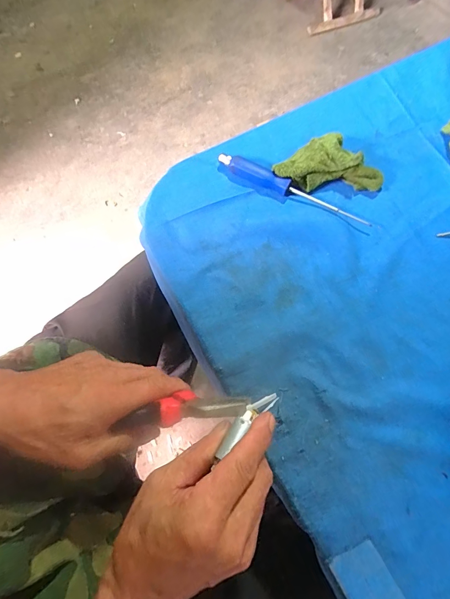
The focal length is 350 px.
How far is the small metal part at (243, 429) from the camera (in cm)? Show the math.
Opposite edges: (275, 393), (214, 458)
True size ≈ 6.8 cm
Size in pixels = √((275 - 214)² + (458 - 393)²) = 89 px
Depth = focal length · true size / size in pixels = 350 · 6.8 / 89 = 26.7 cm
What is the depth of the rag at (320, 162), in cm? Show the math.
Opposite edges: (273, 173), (381, 172)
True size ≈ 12.6 cm
Size in pixels = √((381 - 273)² + (173 - 172)²) = 108 px
Depth = focal length · true size / size in pixels = 350 · 12.6 / 108 = 40.8 cm
